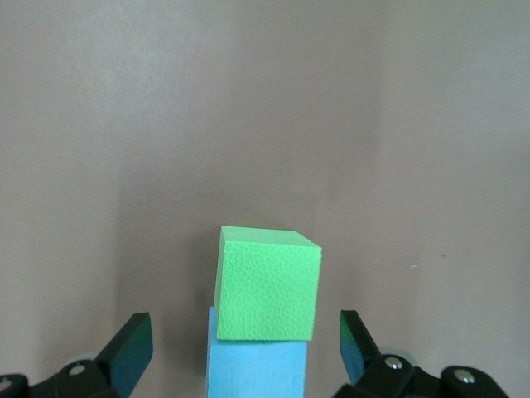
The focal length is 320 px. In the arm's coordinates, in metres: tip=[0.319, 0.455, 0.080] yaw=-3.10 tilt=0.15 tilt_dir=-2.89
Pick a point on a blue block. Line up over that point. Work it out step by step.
Blue block: at (245, 369)
Spot straight below the gripper: (243, 307)
Gap right in the picture ≈ 0.000 m
Gap up in the picture ≈ -0.038 m
Picture right, in the arm's axes = (cos(yaw), sin(yaw)) = (cos(-3.10), sin(-3.10)) = (-0.999, -0.042)
Picture up, in the arm's axes = (-sin(yaw), cos(yaw)) = (0.042, -0.999)
Move = gap right × picture right + gap up × picture up = 0.000 × (-0.999, -0.042) + (-0.038) × (0.042, -0.999) = (-0.002, 0.038) m
Target = tip + move = (0.319, 0.455) + (-0.002, 0.038) = (0.317, 0.493) m
Length of the move = √((-0.002)² + 0.038²) = 0.038 m
Lined up to begin with (within 0.02 m)? 0.038 ≥ 0.02, so no
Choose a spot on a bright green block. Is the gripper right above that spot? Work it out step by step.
Bright green block: at (267, 267)
Spot straight below the gripper: (243, 307)
Gap right in the picture ≈ 0.014 m
Gap up in the picture ≈ 0.021 m
Picture right, in the arm's axes = (cos(yaw), sin(yaw)) = (cos(-3.10), sin(-3.10)) = (-0.999, -0.042)
Picture up, in the arm's axes = (-sin(yaw), cos(yaw)) = (0.042, -0.999)
Move = gap right × picture right + gap up × picture up = 0.014 × (-0.999, -0.042) + 0.021 × (0.042, -0.999) = (-0.013, -0.022) m
Target = tip + move = (0.319, 0.455) + (-0.013, -0.022) = (0.306, 0.433) m
Length of the move = √((-0.013)² + (-0.022)²) = 0.026 m
Lined up (within 0.02 m)? 0.026 ≥ 0.02, so no
